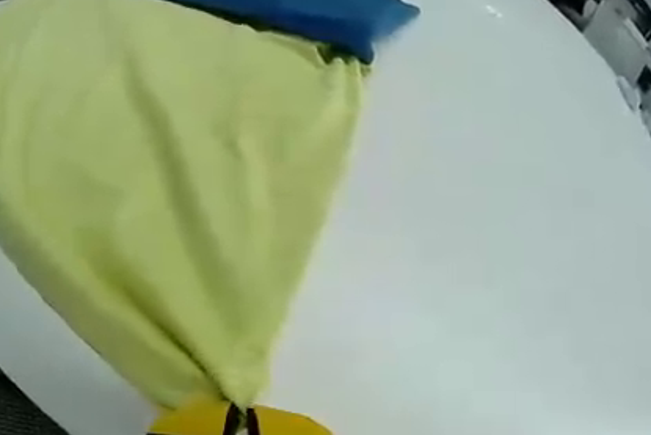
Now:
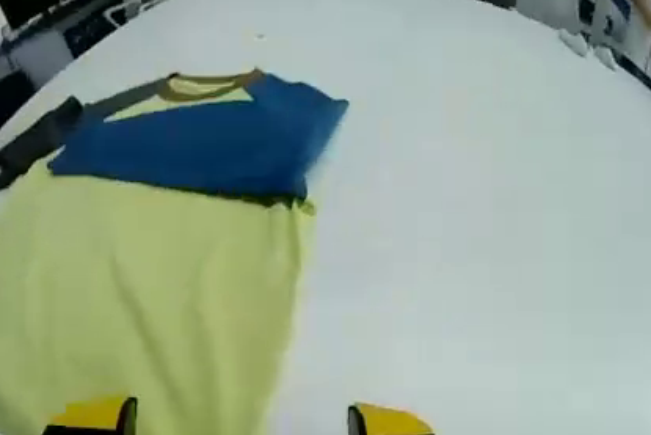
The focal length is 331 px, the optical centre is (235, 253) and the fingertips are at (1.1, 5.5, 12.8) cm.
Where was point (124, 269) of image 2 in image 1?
[144, 73]
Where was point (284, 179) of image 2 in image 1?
[349, 35]
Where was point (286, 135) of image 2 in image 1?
[353, 5]
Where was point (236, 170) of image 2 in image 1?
[294, 9]
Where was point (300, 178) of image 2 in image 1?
[365, 42]
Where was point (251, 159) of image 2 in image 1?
[313, 7]
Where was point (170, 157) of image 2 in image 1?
out of view
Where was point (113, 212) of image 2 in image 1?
[138, 22]
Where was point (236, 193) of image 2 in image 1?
[289, 31]
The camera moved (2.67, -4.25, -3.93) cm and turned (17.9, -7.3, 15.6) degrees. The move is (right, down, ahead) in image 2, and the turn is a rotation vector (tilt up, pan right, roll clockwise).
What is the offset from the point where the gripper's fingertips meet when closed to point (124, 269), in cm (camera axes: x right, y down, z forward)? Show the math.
Match in image 1: (144, 73)
Lens distortion: too large to triangulate
Estimated depth ≈ 23.5 cm
Right of the camera ≈ -8.2 cm
Down from the camera ≈ 1.1 cm
Offset = (right, down, depth) - fingertips = (-8.2, 1.1, 23.5) - (1.1, 5.5, 12.8) = (-9.3, -4.4, 10.7) cm
Would closing now pinch that exact spot? no
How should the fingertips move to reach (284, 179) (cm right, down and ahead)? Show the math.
Match in image 1: (349, 35)
Lens distortion: too large to triangulate
Estimated depth ≈ 23.1 cm
Right of the camera ≈ 3.5 cm
Down from the camera ≈ -5.3 cm
Offset = (right, down, depth) - fingertips = (3.5, -5.3, 23.1) - (1.1, 5.5, 12.8) = (2.4, -10.8, 10.3) cm
Would closing now pinch that exact spot? no
